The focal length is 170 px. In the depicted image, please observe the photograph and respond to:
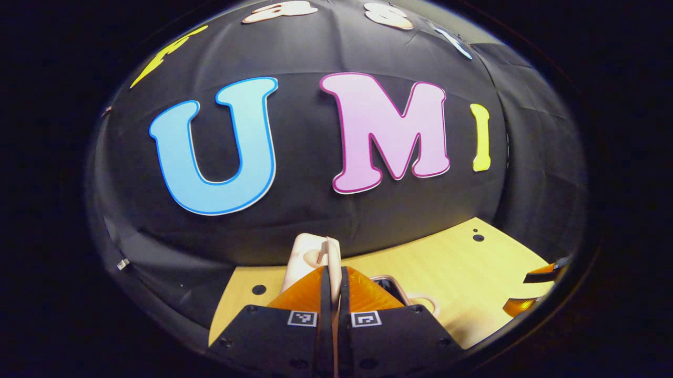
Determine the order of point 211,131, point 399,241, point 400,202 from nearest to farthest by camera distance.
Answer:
point 211,131
point 400,202
point 399,241

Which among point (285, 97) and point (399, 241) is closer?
point (285, 97)

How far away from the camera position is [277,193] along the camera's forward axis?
338 mm

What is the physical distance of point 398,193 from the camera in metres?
0.43

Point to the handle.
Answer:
[332,254]

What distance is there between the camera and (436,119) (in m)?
0.36

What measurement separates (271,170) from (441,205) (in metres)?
0.53

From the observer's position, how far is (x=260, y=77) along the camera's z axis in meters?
0.23

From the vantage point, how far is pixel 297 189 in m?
0.35

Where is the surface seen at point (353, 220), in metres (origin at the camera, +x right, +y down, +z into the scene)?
(0.034, 0.081, 0.434)

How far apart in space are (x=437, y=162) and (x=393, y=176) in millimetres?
150

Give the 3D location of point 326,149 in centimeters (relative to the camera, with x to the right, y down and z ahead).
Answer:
(-2.8, -9.7, 32.9)

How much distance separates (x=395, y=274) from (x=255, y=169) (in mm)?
517

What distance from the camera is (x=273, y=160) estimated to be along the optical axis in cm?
30.6

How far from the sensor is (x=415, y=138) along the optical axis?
14.30 inches

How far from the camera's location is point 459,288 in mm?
330

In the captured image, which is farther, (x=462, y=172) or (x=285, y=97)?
(x=462, y=172)

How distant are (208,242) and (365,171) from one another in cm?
50.5
